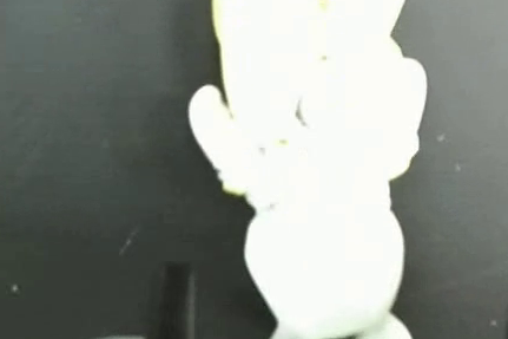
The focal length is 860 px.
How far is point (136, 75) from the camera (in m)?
0.192
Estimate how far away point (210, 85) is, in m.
0.189
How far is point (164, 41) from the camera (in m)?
0.190
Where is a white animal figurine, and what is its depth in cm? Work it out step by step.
Position in the image: (307, 135)
Endpoints: (225, 189), (417, 149)
Apparent span = √((417 − 225)² + (189 − 149)²) = 196 px
Physical span ≈ 4.1 cm
Distance from the camera = focal length × physical span ÷ apparent span = 860 × 4.1 ÷ 196 = 18.0 cm
